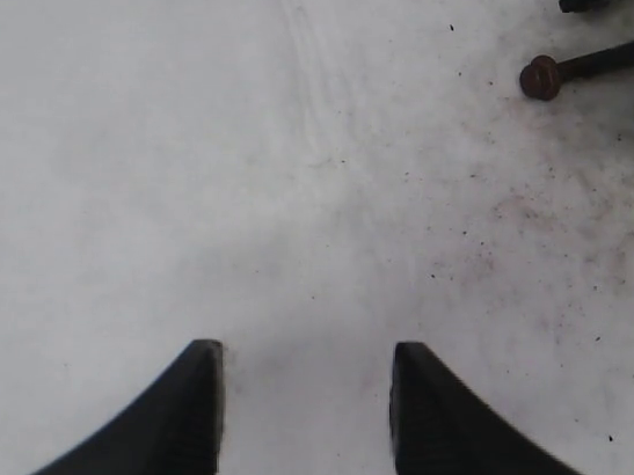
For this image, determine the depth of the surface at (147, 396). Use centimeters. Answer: 9.1 centimeters.
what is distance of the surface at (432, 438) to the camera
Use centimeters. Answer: 9.1 centimeters.
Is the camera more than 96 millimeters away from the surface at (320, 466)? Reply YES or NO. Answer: YES.
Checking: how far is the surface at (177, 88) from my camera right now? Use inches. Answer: 10.3 inches.
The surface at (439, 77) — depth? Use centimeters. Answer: 27.1 centimeters.
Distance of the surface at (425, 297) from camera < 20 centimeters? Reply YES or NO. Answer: NO.
